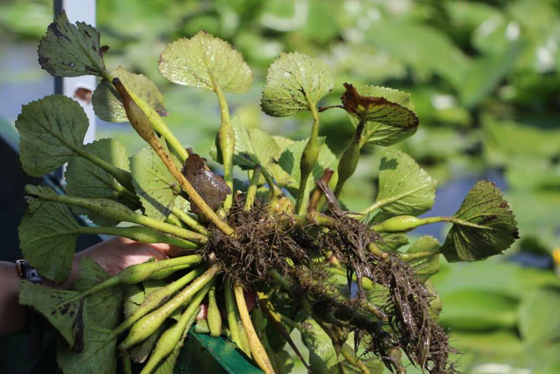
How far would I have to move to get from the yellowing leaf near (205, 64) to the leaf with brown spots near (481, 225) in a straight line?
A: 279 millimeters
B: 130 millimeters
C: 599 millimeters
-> A
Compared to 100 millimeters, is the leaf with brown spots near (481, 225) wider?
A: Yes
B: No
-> B
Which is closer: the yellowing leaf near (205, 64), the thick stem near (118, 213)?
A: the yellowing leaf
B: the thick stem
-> B
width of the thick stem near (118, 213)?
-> 13 millimeters
